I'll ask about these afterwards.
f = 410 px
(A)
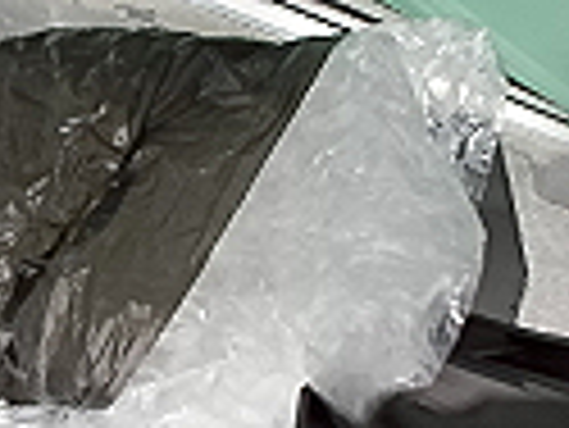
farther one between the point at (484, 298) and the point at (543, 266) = point at (543, 266)
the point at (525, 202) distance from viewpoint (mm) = 1058
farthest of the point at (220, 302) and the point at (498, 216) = point at (498, 216)
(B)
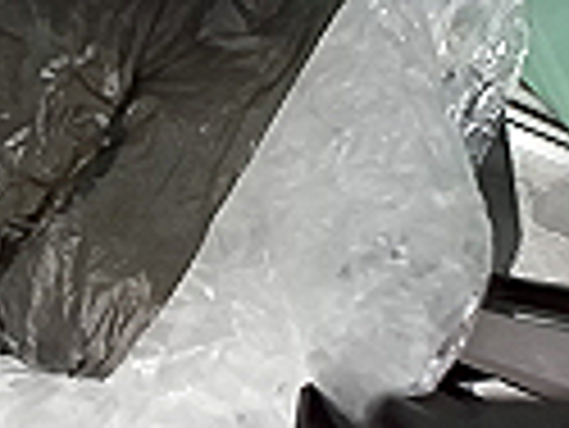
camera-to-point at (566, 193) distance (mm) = 1020
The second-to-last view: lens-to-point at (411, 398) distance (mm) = 137
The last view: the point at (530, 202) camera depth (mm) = 998
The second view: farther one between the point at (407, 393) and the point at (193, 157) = point at (193, 157)
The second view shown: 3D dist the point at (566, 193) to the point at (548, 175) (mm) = 64
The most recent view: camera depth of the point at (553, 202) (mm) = 1011
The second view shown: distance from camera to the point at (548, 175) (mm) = 1010
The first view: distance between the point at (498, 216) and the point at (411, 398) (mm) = 563
